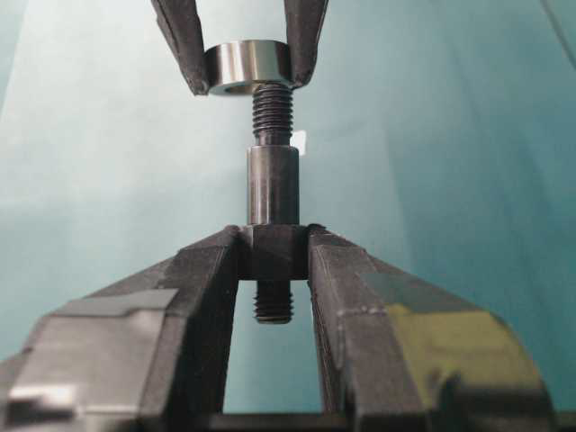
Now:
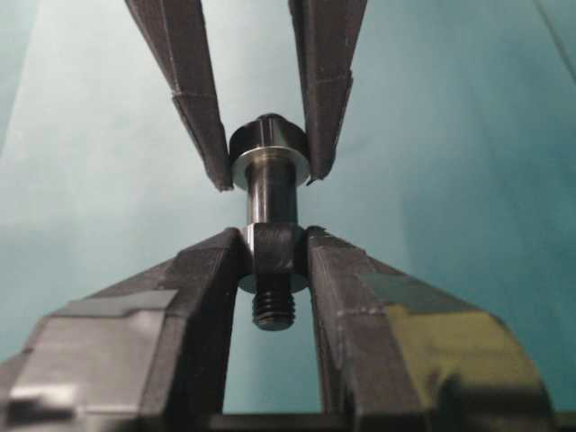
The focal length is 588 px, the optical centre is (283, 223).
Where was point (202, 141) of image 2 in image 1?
moved
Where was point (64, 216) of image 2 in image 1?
[60, 201]
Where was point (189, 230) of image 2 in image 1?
[185, 216]
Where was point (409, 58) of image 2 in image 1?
[407, 40]
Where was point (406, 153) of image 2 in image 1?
[403, 138]
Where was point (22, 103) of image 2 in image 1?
[16, 84]
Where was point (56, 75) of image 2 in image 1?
[50, 55]
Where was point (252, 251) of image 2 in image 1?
moved
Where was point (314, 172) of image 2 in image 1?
moved
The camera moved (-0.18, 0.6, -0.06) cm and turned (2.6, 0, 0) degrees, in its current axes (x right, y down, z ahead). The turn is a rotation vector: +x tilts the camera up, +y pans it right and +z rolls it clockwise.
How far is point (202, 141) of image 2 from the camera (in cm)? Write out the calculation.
Same point in image 1: it moved, so can't triangulate
Depth: about 15.6 cm
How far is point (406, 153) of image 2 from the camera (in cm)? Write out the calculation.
Same point in image 1: (403, 138)
Lens distortion: small
Without the rotation = (403, 138) rotated by (-2.6, 0, 0) degrees = (402, 165)
Shift in y = 165 - 153 = 12 px
Pixels from centre = 165 - 223 = -58 px
Depth = (focal length * move down - pixels from centre * move ahead) / shift = (588 * 0.6 - (-58) * (-0.06)) / 12 = (352.8 - 3.48) / 12 = 349.32 / 12 = 29.1 cm
